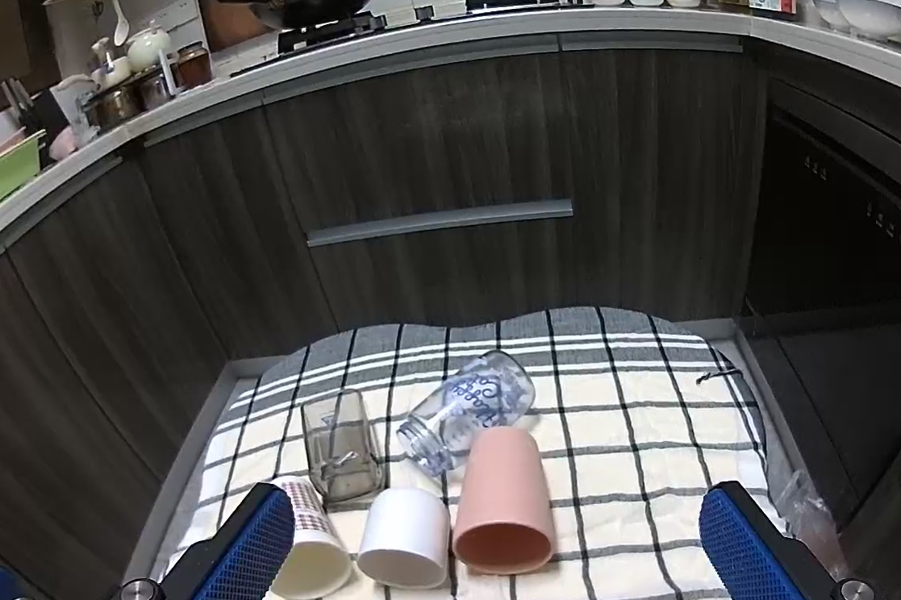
Tell me the distance from the viewpoint to the white cup located at x=406, y=531. I need it in inches. Roughly is fine.

It's 13 in away.

Give the depth of the pink cup located at x=509, y=502 relative to the camera. I need it in inches. Roughly is fine.

I'd say 13 in.

